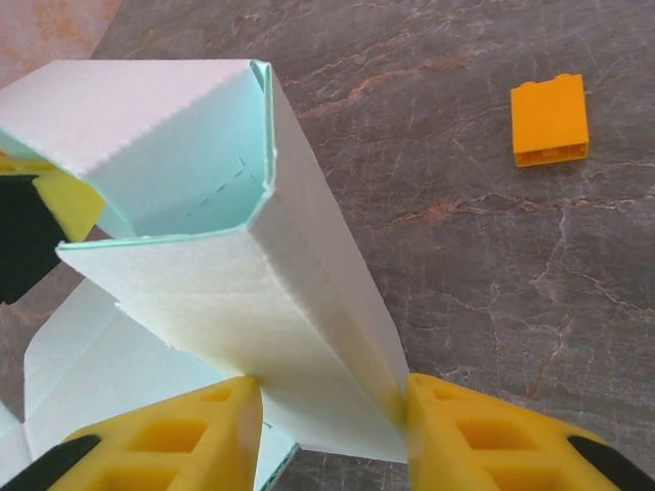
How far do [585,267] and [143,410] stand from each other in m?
0.18

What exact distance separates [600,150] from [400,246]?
0.352 feet

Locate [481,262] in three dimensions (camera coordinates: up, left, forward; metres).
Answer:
(-0.010, -0.076, 0.201)

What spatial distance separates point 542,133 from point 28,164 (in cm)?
22.9

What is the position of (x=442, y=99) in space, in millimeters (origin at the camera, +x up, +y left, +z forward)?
(87, -67, 242)

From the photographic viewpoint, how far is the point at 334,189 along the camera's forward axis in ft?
0.86

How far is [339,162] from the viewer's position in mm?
266

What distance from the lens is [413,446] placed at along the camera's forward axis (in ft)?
0.28

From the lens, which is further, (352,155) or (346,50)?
(346,50)

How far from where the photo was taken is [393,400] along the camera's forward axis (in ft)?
0.30

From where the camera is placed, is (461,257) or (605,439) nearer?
(605,439)

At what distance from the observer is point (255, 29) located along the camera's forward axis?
1.193ft

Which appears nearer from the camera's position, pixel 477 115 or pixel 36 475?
pixel 36 475

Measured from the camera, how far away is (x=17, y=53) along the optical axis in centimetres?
53.8

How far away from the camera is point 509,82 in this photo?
0.23 m

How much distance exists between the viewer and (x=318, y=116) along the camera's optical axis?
0.29 m

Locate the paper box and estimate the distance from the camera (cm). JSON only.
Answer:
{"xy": [235, 297], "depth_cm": 6.4}

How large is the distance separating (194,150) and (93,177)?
0.058ft
